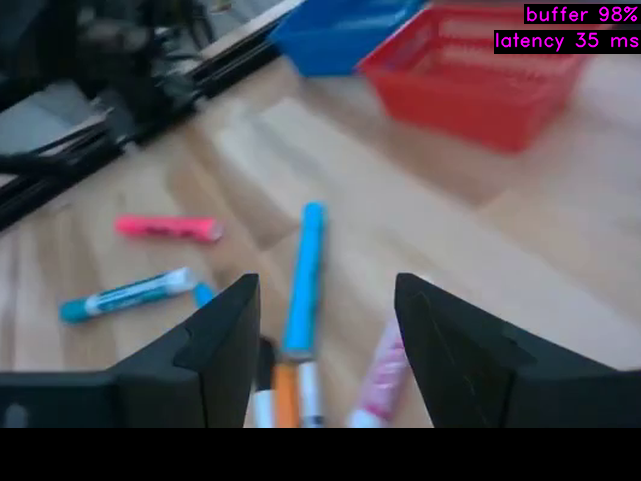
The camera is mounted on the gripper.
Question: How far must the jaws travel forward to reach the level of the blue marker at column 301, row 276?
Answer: 136 millimetres

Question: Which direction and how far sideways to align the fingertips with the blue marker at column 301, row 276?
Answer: left: 3 millimetres

